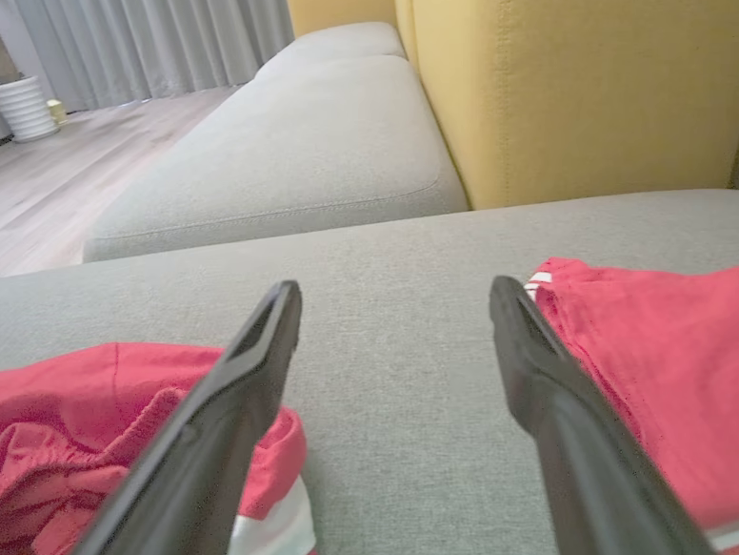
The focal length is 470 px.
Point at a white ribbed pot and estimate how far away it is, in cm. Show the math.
Location: (17, 105)
Edges: (3, 117), (45, 99)
Apparent size = √((45 − 3)² + (117 − 99)²) = 46 px
Physical size ≈ 28.0 cm
Depth = focal length × physical size ÷ apparent size = 470 × 28.0 ÷ 46 = 286.1 cm
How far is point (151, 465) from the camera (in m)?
0.063
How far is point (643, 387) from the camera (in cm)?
21.2
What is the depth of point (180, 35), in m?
3.467
